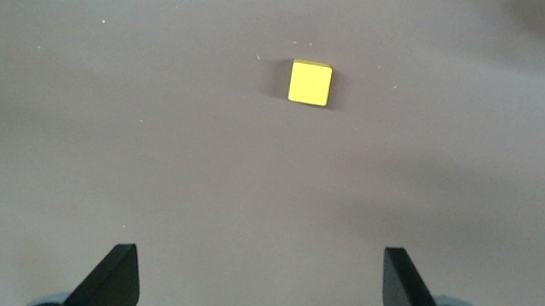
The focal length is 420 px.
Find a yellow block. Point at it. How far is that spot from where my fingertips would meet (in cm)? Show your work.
Where the fingertips would meet: at (265, 257), depth ≈ 16.4 cm
Yellow block: at (309, 81), depth ≈ 53.9 cm
Ahead = object depth - fingertip depth = 53.9 - 16.4 = 37.5 cm
Right of the fingertips ≈ 3.3 cm
Down from the fingertips ≈ -9.0 cm
Distance = √(ahead² + right² + down²) = √(37.5² + 3.3² + (-9.0)²) = 38.7 cm
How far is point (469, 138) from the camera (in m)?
0.589
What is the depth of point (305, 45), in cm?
57.4
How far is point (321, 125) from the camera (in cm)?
59.5
